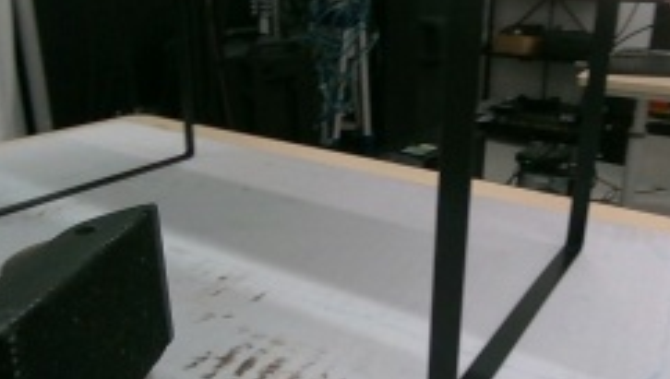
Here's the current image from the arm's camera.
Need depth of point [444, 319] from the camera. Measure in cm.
21.4 centimetres
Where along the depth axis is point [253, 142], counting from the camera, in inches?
27.2 inches
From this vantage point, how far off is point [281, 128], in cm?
219.6 centimetres
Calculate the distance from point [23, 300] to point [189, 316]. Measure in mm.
260 millimetres
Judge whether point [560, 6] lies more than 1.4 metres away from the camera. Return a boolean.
True
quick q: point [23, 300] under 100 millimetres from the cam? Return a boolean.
True
